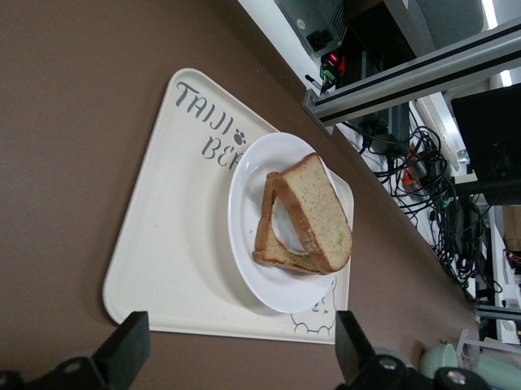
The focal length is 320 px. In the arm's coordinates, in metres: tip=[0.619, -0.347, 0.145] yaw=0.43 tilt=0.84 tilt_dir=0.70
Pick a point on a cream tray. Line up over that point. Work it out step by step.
Cream tray: at (171, 236)
Going straight down, the gripper lands at: (122, 288)
Gap right in the picture ≈ 0.046 m
Gap up in the picture ≈ 0.044 m
Picture right, in the arm's axes = (cos(yaw), sin(yaw)) = (cos(0.43), sin(0.43)) = (0.909, 0.417)
Picture up, in the arm's axes = (-sin(yaw), cos(yaw)) = (-0.417, 0.909)
Move = gap right × picture right + gap up × picture up = 0.046 × (0.909, 0.417) + 0.044 × (-0.417, 0.909) = (0.023, 0.059) m
Goal = tip + move = (0.619, -0.347) + (0.023, 0.059) = (0.642, -0.288) m
Distance to move = √(0.023² + 0.059²) = 0.063 m
Already lined up (within 0.02 m)? 0.063 ≥ 0.02, so no
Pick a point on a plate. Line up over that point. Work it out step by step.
Plate: at (244, 236)
Going straight down, the gripper lands at: (122, 288)
Gap right in the picture ≈ 0.145 m
Gap up in the picture ≈ 0.042 m
Picture right, in the arm's axes = (cos(yaw), sin(yaw)) = (cos(0.43), sin(0.43)) = (0.909, 0.417)
Picture up, in the arm's axes = (-sin(yaw), cos(yaw)) = (-0.417, 0.909)
Move = gap right × picture right + gap up × picture up = 0.145 × (0.909, 0.417) + 0.042 × (-0.417, 0.909) = (0.114, 0.099) m
Goal = tip + move = (0.619, -0.347) + (0.114, 0.099) = (0.733, -0.248) m
Distance to move = √(0.114² + 0.099²) = 0.151 m
Already lined up (within 0.02 m)? 0.151 ≥ 0.02, so no
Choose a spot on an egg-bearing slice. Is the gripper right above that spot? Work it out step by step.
Egg-bearing slice: at (281, 232)
Going straight down, the gripper lands at: (122, 288)
Gap right in the picture ≈ 0.185 m
Gap up in the picture ≈ 0.045 m
Picture right, in the arm's axes = (cos(yaw), sin(yaw)) = (cos(0.43), sin(0.43)) = (0.909, 0.417)
Picture up, in the arm's axes = (-sin(yaw), cos(yaw)) = (-0.417, 0.909)
Move = gap right × picture right + gap up × picture up = 0.185 × (0.909, 0.417) + 0.045 × (-0.417, 0.909) = (0.149, 0.118) m
Goal = tip + move = (0.619, -0.347) + (0.149, 0.118) = (0.768, -0.229) m
Distance to move = √(0.149² + 0.118²) = 0.190 m
Lined up (within 0.02 m)? 0.190 ≥ 0.02, so no
